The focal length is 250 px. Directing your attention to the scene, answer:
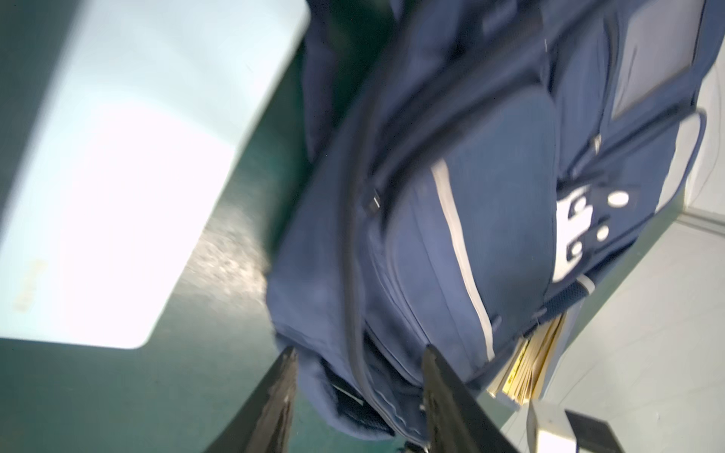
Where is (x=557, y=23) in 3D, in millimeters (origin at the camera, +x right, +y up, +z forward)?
(105, 98, 134)

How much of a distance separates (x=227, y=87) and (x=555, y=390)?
83.7 centimetres

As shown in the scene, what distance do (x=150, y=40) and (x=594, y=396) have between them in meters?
0.864

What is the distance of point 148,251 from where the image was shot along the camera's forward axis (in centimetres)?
12.1

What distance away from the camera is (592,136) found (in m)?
0.190

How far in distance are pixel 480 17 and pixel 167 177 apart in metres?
0.166

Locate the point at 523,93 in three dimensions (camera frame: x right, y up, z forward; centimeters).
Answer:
(8.9, 6.4, 13.6)

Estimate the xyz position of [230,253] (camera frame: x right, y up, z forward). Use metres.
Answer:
(-0.085, -0.020, 0.167)

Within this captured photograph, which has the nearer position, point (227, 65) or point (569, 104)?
point (227, 65)

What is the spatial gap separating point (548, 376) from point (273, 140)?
49.2cm

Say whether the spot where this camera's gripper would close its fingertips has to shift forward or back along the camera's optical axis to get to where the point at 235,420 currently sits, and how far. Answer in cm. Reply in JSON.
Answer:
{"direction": "back", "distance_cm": 3.2}

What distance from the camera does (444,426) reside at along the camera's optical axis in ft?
0.241

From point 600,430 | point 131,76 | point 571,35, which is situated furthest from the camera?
point 600,430

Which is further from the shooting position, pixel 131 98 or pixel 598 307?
pixel 598 307

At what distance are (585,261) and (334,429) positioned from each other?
33.8cm

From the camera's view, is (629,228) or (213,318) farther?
(629,228)

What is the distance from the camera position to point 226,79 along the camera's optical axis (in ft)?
0.356

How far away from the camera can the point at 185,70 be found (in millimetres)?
102

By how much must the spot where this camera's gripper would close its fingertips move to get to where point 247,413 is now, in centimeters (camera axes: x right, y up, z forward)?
(-2.7, 0.6, -3.0)

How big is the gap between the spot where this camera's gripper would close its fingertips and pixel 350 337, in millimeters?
56

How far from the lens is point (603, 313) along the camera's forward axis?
59.9 centimetres

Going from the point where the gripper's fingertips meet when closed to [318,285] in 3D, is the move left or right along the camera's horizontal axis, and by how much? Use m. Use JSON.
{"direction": "left", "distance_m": 0.022}

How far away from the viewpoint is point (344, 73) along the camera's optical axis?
0.150m

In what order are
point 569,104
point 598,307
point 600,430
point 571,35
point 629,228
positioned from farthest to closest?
1. point 598,307
2. point 629,228
3. point 600,430
4. point 569,104
5. point 571,35

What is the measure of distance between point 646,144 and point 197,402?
0.423 m

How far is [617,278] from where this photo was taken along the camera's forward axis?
1.861ft

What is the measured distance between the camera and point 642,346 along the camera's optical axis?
538 mm
